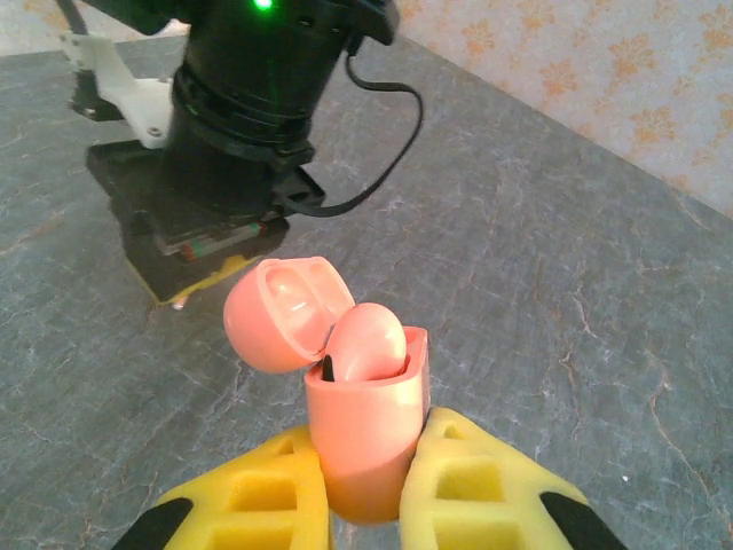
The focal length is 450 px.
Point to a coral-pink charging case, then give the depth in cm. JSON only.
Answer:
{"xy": [364, 440], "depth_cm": 7.3}

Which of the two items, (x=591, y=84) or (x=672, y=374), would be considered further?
(x=591, y=84)

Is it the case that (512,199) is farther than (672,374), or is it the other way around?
(512,199)

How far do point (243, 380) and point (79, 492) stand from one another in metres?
0.09

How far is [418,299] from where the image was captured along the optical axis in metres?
0.33

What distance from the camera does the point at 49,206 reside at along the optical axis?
318 mm

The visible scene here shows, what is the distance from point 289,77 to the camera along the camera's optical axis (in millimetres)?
164

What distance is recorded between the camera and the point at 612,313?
37.1cm

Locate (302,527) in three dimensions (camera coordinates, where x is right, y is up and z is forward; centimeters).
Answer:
(-0.8, -3.3, 5.8)

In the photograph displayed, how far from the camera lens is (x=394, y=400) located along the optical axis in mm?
74

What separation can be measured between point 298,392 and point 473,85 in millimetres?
543

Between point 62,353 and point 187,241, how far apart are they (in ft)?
0.39

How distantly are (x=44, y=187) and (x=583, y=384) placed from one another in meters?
0.41

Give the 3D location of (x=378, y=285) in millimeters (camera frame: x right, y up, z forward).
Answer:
(13, -7, 335)

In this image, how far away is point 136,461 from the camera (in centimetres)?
22.0

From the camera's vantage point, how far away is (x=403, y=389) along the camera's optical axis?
75mm

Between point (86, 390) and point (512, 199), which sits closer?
point (86, 390)

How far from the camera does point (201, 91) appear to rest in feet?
0.56
